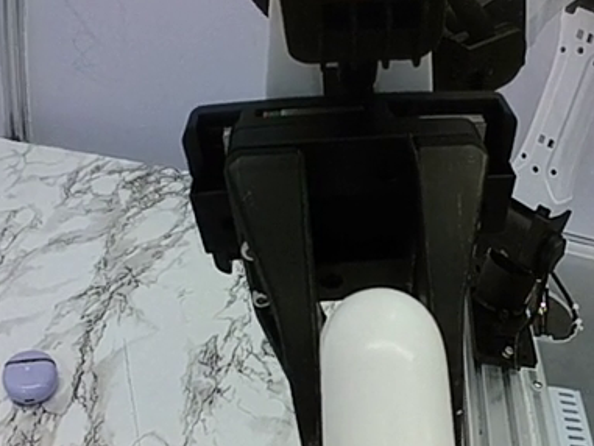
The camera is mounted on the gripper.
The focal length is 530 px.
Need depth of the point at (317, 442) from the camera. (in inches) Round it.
4 in

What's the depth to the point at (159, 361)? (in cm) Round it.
45 cm

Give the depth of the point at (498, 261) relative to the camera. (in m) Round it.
0.50 m

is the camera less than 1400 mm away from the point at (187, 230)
yep

